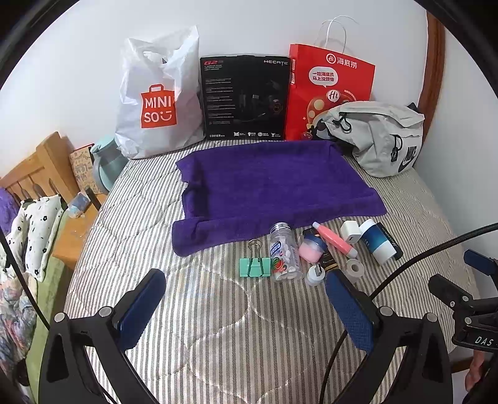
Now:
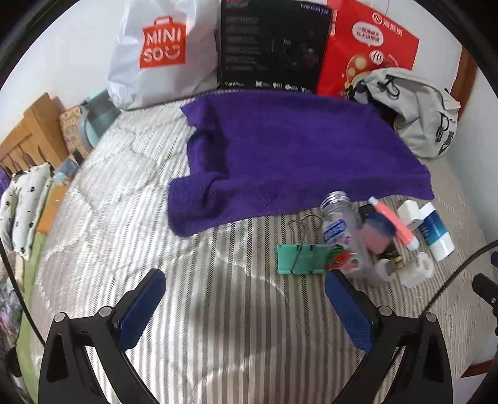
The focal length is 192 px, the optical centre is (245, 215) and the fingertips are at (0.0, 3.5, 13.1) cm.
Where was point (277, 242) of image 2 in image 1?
[240, 257]
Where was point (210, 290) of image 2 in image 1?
[198, 288]
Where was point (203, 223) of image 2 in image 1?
[195, 248]
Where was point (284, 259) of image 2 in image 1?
[243, 267]
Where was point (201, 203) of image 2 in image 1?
[192, 236]
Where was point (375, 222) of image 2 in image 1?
[309, 241]
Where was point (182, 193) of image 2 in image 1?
[180, 230]
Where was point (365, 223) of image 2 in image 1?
[303, 241]
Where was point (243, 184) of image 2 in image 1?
[217, 223]
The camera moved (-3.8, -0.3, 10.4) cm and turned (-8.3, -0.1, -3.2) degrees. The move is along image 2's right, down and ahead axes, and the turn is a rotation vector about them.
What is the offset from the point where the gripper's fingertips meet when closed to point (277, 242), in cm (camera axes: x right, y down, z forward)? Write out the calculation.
Match in image 1: (240, 257)
Lens distortion: small
Corrected for the turn = (240, 257) rotated by (8.3, 0.1, 3.2) degrees = (239, 228)
Disparity in x = 239 − 277 = -38 px
Pixels from centre = 239 − 245 = -6 px
Depth = (focal length × move right − pixels from centre × move ahead) ÷ disparity = (192 × (-3.8) − (-6) × 10.4) ÷ (-38) = (-729.6 − (-62.4)) ÷ (-38) = -667.2 ÷ (-38) = 17.6 cm
Right of the camera = (x − centre x) × depth ÷ focal length = (277 − 245) × 17.6 ÷ 192 = 2.9 cm
Down from the camera = (y − centre y) × depth ÷ focal length = (242 − 215) × 17.6 ÷ 192 = 2.5 cm
Offset = (right, down, depth) − fingertips = (2.9, 2.5, 17.6) − (0.0, 3.5, 13.1) = (2.9, -1.0, 4.5) cm
Between the fingers? no
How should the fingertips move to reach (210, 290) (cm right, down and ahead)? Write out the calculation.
Match in image 1: (198, 288)
Lens distortion: too large to triangulate
Depth by eye ≈ 14.6 cm
Right of the camera ≈ -2.9 cm
Down from the camera ≈ 6.1 cm
Offset = (right, down, depth) − fingertips = (-2.9, 6.1, 14.6) − (0.0, 3.5, 13.1) = (-2.9, 2.6, 1.5) cm
Between the fingers? no
